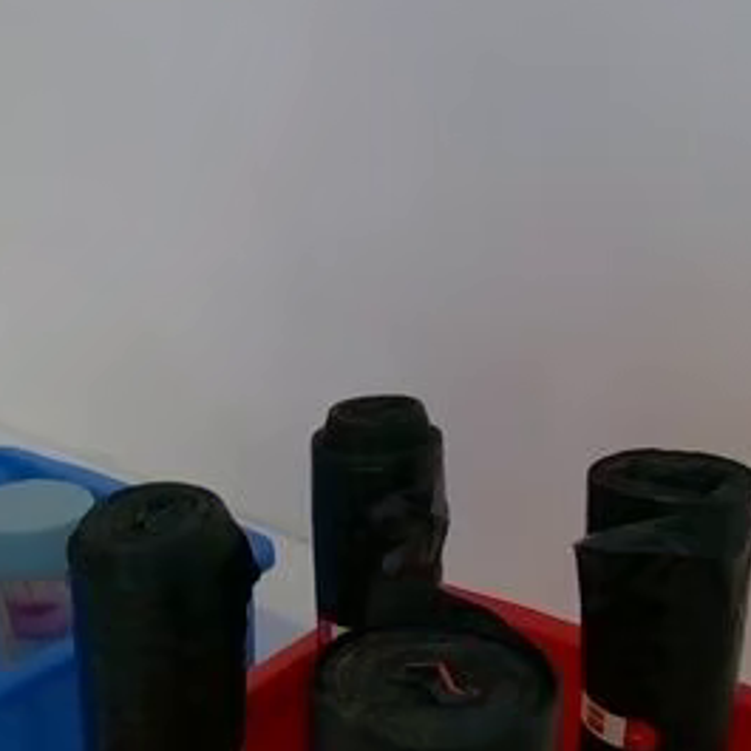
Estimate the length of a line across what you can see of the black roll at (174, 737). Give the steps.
Physical size ≈ 3.7 cm
Endpoints: (86, 744), (241, 732)
Size in the image = sqrt((241 - 86)^2 + (744 - 732)^2) = 155 px
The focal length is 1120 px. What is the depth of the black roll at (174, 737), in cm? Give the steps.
Distance from the camera = focal length * physical size / size in the image = 1120 * 3.7 / 155 = 26.7 cm
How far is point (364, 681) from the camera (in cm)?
20.9
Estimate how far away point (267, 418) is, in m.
0.595
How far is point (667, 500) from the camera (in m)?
0.288
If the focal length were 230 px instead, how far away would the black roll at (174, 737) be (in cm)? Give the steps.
Distance from the camera = focal length * physical size / size in the image = 230 * 3.7 / 155 = 5.5 cm
